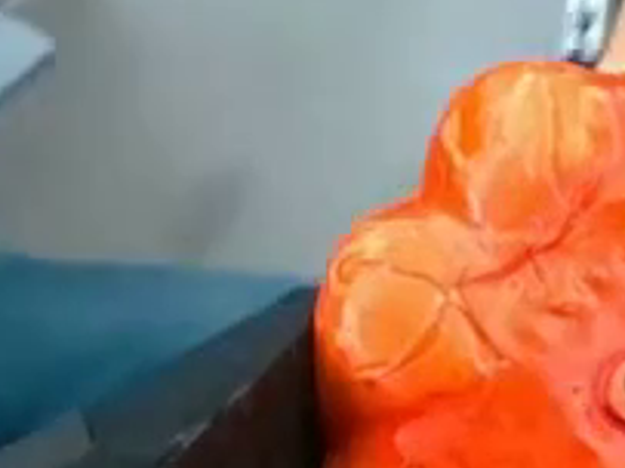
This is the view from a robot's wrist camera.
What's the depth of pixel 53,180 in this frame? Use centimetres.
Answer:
approximately 178.7 cm
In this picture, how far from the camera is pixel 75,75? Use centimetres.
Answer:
approximately 196.1 cm
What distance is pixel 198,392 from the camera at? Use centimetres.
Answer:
approximately 8.2 cm
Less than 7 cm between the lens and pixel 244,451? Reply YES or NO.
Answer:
NO
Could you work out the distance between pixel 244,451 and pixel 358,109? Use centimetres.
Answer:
approximately 163.1 cm
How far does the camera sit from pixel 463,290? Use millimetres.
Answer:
approximately 88 mm
